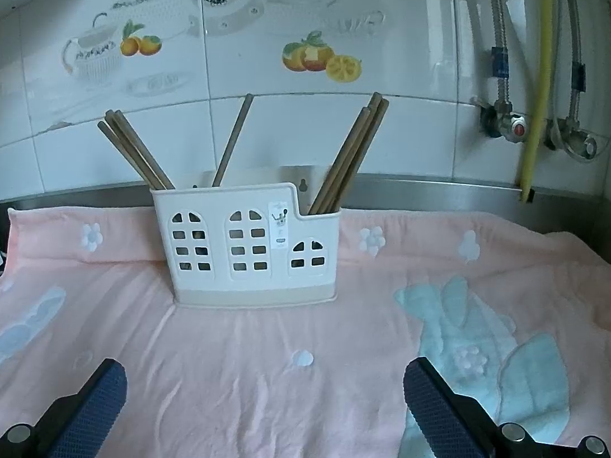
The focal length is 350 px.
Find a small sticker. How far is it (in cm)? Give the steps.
Position in the image: (277, 211)
Edge pixels: (278, 201), (278, 249)
Size in pixels = 249 − 201 = 48 px
Real size ≈ 5.0 cm
Depth = focal length × real size / size in pixels = 350 × 5.0 / 48 = 36.5 cm
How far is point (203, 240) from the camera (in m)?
0.356
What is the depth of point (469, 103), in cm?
36.4
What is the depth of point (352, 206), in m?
0.443
